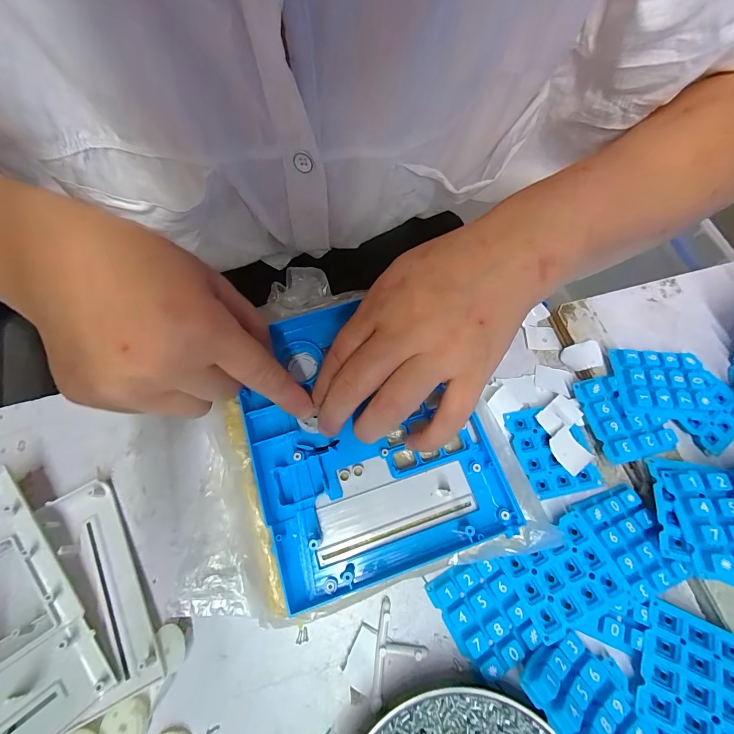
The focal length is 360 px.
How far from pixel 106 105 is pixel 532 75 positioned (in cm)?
23.3

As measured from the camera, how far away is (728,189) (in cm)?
20.5

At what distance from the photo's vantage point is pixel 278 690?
0.201 metres

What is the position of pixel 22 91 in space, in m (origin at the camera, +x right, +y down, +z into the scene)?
(-0.160, -0.128, 0.165)

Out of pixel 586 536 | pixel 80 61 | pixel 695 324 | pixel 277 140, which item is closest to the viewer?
pixel 80 61

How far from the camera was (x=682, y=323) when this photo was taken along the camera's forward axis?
0.284 m

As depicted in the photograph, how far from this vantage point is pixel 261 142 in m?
0.189

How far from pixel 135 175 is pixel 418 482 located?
0.795 feet

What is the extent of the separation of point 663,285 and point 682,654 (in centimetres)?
25.6

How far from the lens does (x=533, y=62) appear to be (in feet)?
0.684

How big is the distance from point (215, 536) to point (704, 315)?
15.82 inches

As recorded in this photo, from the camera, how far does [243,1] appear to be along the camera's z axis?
5.95 inches

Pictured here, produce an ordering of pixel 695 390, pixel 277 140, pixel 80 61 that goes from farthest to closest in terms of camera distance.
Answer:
pixel 695 390
pixel 277 140
pixel 80 61

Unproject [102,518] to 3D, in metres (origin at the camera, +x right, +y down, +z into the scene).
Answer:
(-0.168, 0.096, 0.226)

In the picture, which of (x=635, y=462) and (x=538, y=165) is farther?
(x=538, y=165)

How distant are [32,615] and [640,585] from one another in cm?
35.7

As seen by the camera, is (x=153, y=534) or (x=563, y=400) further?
(x=563, y=400)

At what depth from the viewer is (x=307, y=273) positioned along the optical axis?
0.262 m

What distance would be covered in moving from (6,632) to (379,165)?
1.131 ft

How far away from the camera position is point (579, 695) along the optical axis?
18.7 centimetres

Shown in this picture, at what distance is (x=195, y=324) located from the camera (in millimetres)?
153

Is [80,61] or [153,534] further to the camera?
[153,534]

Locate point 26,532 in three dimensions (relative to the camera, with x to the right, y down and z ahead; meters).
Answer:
(-0.198, 0.097, 0.208)
